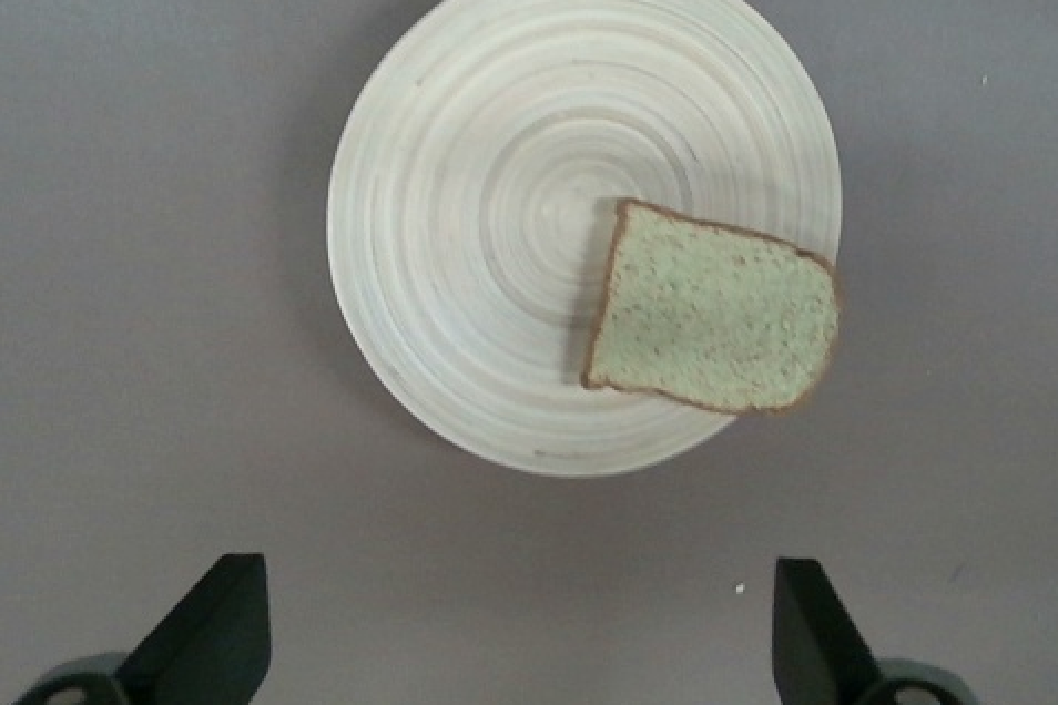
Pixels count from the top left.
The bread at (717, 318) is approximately 14 cm in width.
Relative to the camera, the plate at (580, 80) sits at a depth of 49 cm.
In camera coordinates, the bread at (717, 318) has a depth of 52 cm.
